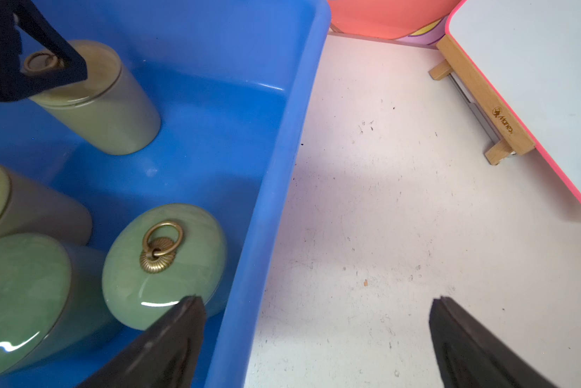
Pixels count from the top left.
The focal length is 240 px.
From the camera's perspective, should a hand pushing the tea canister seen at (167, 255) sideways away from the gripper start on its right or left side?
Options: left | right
right
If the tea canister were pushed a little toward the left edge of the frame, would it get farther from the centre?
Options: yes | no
yes
